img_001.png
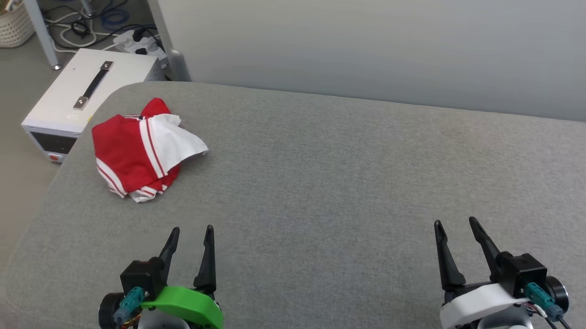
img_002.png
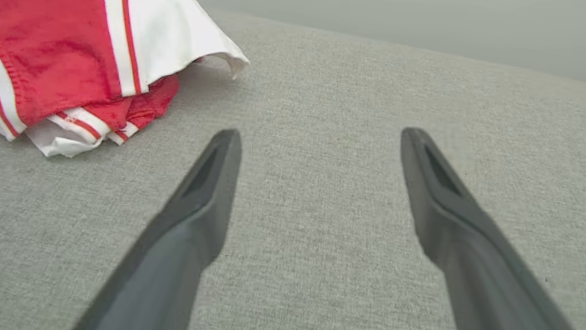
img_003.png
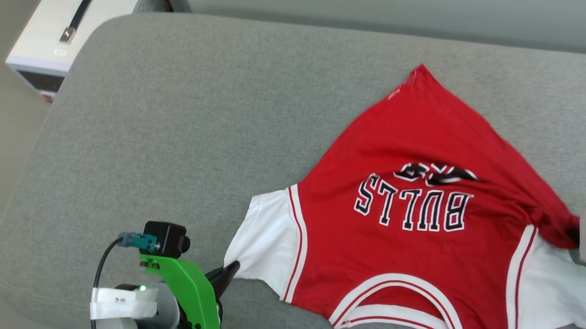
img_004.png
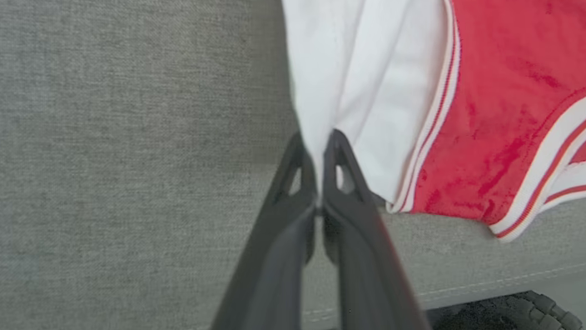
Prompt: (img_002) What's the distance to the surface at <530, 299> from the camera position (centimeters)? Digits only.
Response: 6.3

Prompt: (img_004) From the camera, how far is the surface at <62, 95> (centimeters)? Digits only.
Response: 14.0

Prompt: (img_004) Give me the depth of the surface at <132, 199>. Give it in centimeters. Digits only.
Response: 15.4

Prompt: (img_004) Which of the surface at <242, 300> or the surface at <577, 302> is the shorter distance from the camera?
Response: surface at <242, 300>

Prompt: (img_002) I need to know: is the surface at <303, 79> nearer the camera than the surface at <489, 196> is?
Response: No.

